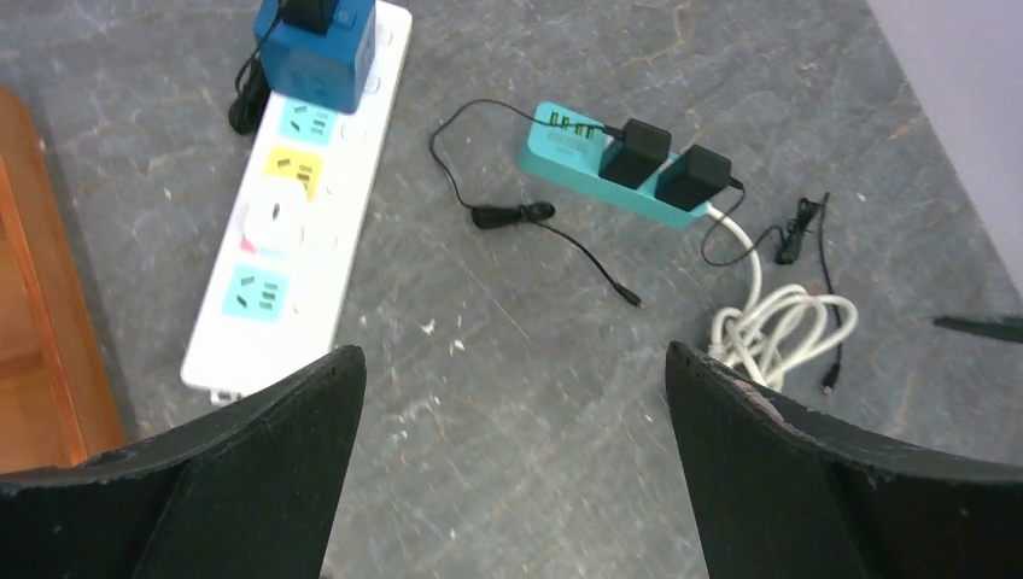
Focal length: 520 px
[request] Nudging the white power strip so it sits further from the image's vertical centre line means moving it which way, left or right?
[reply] Left
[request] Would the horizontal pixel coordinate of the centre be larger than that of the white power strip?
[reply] Yes
